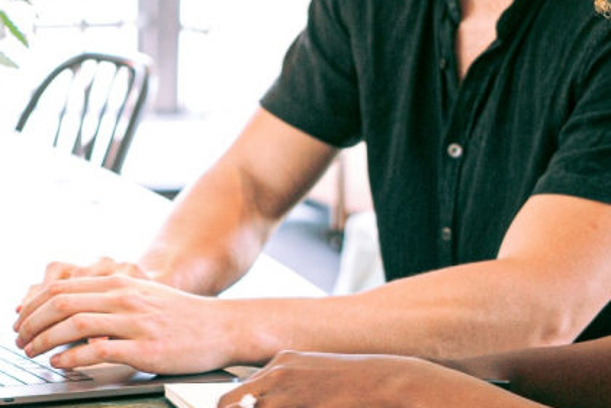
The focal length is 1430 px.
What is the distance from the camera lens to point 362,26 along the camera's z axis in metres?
1.67

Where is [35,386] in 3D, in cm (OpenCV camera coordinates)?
(-20, 14, 108)

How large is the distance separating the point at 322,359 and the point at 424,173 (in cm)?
73

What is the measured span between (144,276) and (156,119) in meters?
4.36

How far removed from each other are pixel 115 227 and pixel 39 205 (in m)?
0.17

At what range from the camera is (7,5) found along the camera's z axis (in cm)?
167

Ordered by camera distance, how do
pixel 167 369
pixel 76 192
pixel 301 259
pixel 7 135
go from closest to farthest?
1. pixel 167 369
2. pixel 76 192
3. pixel 7 135
4. pixel 301 259

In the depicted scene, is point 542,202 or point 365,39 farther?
point 365,39

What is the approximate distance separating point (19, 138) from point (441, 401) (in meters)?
1.63

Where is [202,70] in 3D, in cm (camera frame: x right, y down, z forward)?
(-43, -55, 590)

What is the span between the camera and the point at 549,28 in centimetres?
149

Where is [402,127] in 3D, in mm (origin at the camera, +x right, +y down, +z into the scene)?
(111, -88, 1630)

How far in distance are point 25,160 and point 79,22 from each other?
324cm

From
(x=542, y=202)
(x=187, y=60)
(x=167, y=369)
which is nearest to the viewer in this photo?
(x=167, y=369)

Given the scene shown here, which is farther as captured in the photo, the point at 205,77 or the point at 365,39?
the point at 205,77

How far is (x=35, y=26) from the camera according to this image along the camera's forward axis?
5.50 feet

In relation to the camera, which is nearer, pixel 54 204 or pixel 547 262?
pixel 547 262

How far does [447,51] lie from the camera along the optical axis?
1597 millimetres

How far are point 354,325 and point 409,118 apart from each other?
0.49 meters

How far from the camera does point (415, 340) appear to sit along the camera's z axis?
1.20 meters

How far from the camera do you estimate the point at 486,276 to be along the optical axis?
4.15 ft

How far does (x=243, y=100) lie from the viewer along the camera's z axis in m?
5.80

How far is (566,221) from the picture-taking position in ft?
4.33
